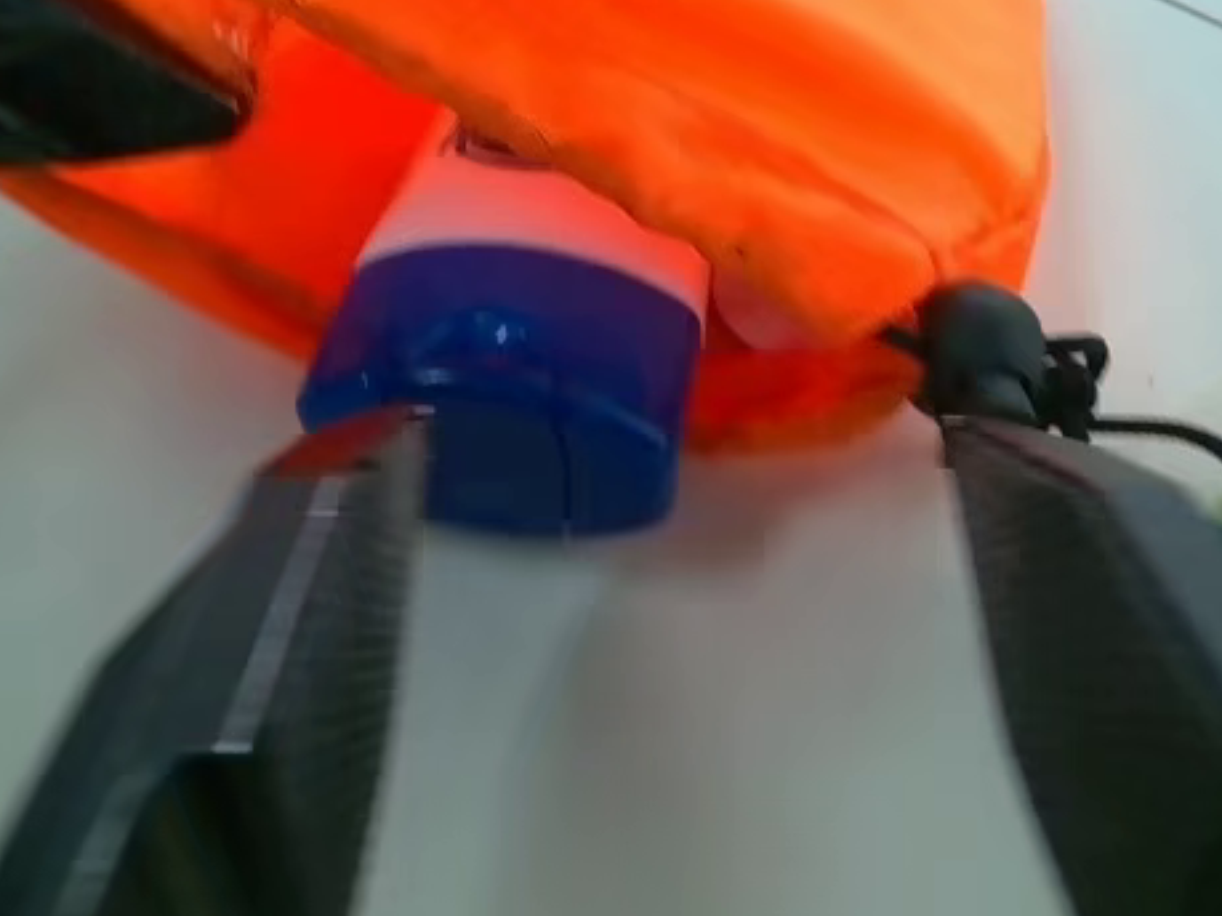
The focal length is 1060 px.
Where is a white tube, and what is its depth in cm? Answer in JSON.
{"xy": [509, 371], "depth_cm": 11.9}
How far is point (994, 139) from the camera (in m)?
0.13
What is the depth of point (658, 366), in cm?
12.4
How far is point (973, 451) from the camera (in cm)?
9.6
